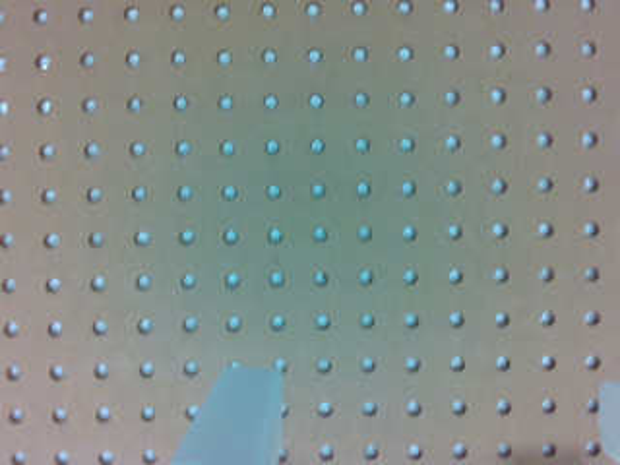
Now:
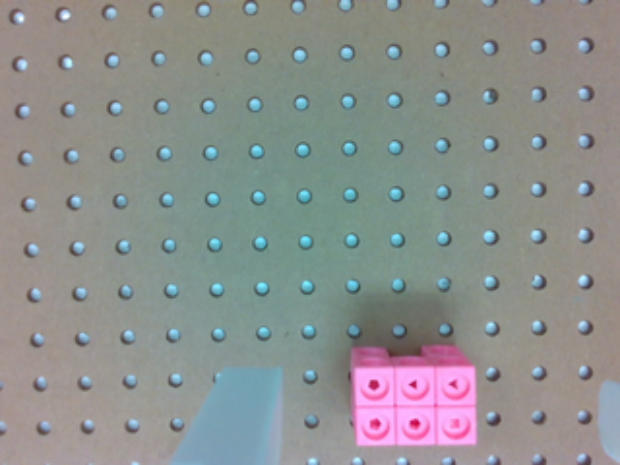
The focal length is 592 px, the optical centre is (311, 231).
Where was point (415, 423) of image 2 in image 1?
out of view
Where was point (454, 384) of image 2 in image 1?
out of view
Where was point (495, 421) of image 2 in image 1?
out of view
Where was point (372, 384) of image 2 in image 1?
out of view
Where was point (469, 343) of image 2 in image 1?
out of view
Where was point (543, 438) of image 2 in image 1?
out of view
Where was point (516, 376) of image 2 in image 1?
out of view
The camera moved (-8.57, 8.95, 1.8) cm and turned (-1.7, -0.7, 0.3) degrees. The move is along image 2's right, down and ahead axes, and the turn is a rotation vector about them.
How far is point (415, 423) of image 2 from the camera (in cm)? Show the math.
Same point in image 1: out of view, so can't triangulate
Estimated depth ≈ 29.9 cm
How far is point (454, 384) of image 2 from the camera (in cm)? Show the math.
Same point in image 1: out of view, so can't triangulate
Estimated depth ≈ 29.4 cm
